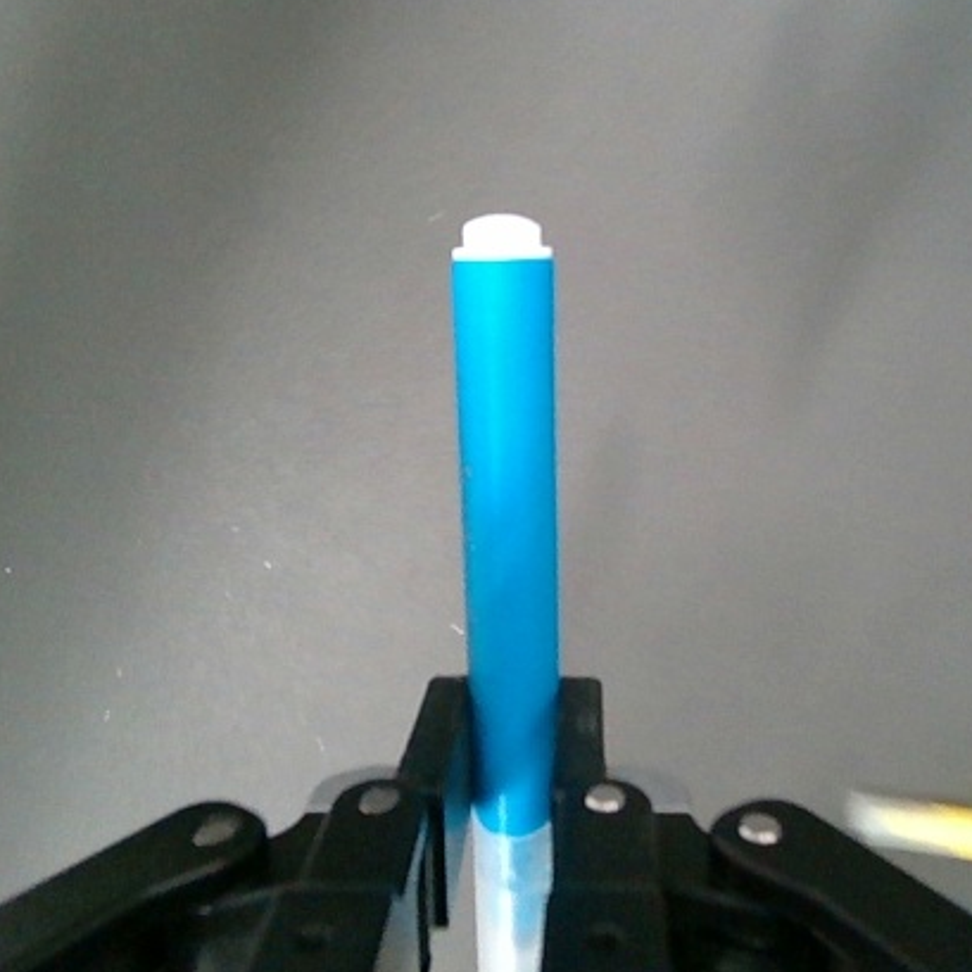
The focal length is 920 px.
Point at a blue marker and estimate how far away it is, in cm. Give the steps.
Location: (505, 264)
Edges: (467, 601), (557, 600)
Apparent span = √((557 - 467)² + (601 - 600)²) = 90 px
Real span ≈ 1.3 cm
Distance from the camera = focal length · real span / apparent span = 920 · 1.3 / 90 = 13.3 cm
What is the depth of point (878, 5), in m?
0.318
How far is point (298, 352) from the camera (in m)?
0.359
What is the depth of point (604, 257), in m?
0.344
